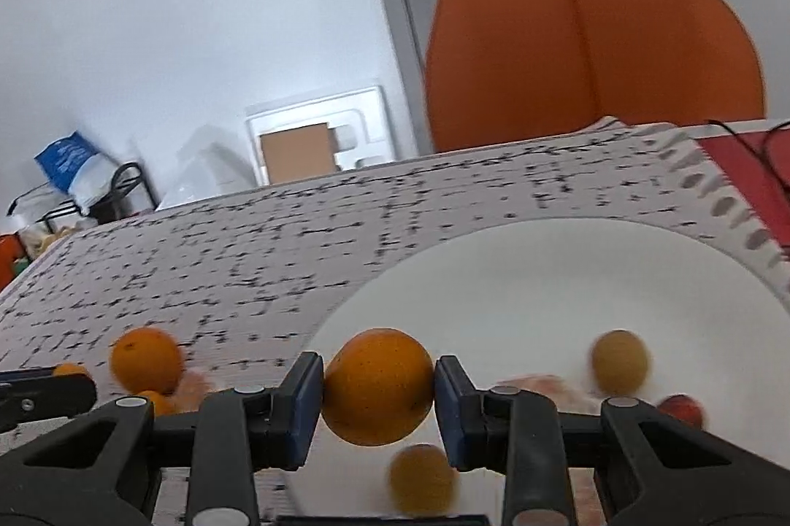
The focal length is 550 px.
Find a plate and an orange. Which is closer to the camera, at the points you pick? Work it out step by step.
Plate: pixel (754, 294), depth ≈ 18.8 cm
Orange: pixel (378, 387), depth ≈ 12.5 cm
Depths: 12.5 < 18.8
Answer: orange
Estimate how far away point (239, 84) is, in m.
1.718
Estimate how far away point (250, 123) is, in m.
1.753
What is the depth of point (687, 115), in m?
0.657
